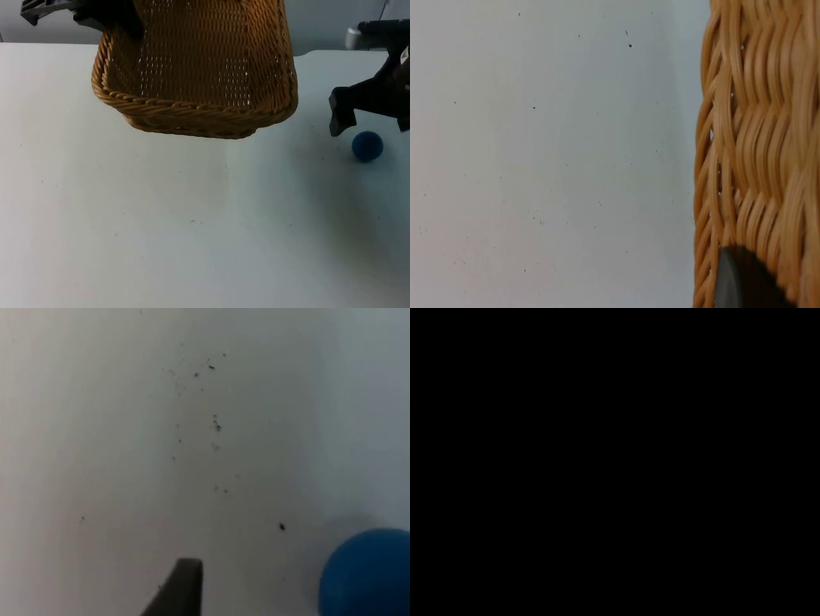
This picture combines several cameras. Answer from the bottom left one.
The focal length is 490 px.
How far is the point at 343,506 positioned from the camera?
17.2cm

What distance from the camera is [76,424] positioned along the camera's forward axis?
0.178 metres

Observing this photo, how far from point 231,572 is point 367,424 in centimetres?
7.2

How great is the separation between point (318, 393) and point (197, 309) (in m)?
0.053

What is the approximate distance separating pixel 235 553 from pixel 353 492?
0.047 metres

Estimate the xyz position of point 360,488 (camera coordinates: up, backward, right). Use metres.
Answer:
(-0.009, -0.172, 0.055)

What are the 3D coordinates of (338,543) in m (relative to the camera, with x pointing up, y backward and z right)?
(-0.028, -0.170, 0.047)

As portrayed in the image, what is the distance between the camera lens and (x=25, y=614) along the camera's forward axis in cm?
17.6

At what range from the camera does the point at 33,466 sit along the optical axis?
0.178 metres

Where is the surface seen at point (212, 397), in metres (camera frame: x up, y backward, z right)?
(0.023, -0.176, 0.003)

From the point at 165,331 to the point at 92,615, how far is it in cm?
10.5

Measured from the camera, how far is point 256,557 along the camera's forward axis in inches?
6.81

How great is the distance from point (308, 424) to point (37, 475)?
0.324 ft

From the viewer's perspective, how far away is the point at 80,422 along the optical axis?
0.584ft

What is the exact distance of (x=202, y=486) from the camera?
17.5 centimetres

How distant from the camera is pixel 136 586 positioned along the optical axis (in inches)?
6.92

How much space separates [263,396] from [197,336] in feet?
0.107

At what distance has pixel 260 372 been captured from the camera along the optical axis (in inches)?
6.90
